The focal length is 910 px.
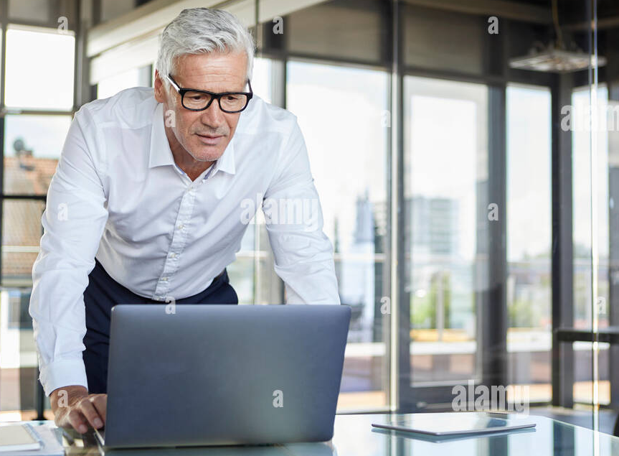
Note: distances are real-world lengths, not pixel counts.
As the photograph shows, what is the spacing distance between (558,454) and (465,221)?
7.86 feet

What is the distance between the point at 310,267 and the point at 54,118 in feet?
12.8

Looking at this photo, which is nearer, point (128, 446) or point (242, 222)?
point (128, 446)

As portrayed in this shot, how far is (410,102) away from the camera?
12.9 ft

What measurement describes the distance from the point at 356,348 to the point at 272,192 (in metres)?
2.10

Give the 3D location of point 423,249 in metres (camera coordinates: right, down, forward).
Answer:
(0.48, 0.09, 3.86)

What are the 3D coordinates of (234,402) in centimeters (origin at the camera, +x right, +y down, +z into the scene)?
(-11, 26, 136)

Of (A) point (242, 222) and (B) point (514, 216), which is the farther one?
(B) point (514, 216)

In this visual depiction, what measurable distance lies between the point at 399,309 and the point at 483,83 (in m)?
1.01

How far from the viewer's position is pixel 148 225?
7.08 feet

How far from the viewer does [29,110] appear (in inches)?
214

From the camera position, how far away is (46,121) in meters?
5.50

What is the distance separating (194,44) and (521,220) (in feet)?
7.01

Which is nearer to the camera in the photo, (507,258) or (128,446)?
(128,446)

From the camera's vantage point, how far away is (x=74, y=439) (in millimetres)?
1444

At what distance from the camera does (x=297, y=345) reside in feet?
4.45

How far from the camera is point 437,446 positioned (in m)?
1.48

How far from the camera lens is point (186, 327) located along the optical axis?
1.30 m

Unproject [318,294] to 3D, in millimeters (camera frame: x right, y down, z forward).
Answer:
(20, 147, 2027)

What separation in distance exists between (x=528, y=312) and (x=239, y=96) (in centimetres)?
210

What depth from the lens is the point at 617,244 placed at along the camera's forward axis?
330cm

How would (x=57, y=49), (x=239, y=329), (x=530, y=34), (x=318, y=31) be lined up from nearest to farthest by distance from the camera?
(x=239, y=329), (x=530, y=34), (x=318, y=31), (x=57, y=49)

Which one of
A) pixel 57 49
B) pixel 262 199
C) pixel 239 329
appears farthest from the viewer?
pixel 57 49
